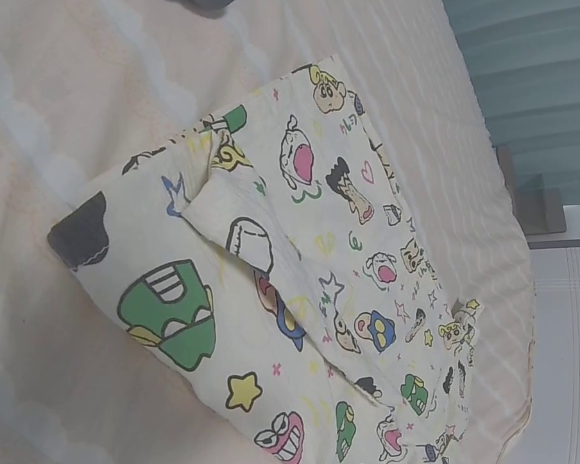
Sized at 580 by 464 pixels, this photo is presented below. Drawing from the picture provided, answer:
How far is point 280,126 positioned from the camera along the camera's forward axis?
23.0 centimetres

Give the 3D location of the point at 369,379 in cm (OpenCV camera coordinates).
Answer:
(6.2, 11.2, 23.6)

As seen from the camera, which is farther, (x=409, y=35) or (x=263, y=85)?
(x=409, y=35)

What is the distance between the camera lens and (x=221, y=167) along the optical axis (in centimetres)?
15.8

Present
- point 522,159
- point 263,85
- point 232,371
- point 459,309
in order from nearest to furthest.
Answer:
point 232,371 → point 263,85 → point 459,309 → point 522,159

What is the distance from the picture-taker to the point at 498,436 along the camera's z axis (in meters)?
0.541

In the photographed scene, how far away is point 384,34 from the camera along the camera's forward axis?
1.475 ft

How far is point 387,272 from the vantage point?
317 mm

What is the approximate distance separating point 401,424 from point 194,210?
280 mm

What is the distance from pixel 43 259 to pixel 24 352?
36mm

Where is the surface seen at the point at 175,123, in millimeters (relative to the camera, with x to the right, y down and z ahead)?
(-59, -59, 176)

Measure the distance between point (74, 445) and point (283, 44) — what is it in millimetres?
285

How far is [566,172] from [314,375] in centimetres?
183.8

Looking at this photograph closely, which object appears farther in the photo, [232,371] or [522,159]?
[522,159]

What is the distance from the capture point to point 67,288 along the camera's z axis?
0.117 meters

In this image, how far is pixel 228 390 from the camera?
0.474 ft

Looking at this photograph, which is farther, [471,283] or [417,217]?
[471,283]

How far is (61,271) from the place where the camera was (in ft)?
0.386

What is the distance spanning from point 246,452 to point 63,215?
153 millimetres

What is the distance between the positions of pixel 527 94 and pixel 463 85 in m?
0.663

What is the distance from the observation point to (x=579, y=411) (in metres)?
0.691

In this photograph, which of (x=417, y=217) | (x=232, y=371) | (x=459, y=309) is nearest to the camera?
(x=232, y=371)

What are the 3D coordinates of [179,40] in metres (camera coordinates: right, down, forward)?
(-0.063, -0.114, 0.187)
